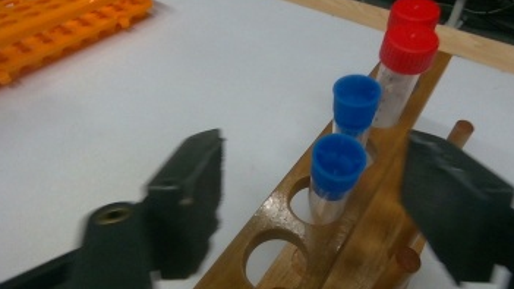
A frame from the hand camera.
Judging by the image, how wide do you think the blue cap near x=339, y=154 is? Measure in cm. Answer: 1.5
How wide is the red cap near x=409, y=47, for grasping purposes? Measure in cm. Answer: 2.0
Tell me how far into the scene the blue cap near x=339, y=154 sits, measured from the camera. Measure in cm. Answer: 9.9
So how far away from us is the orange rack in this picture? Measure in cm. Answer: 32.0
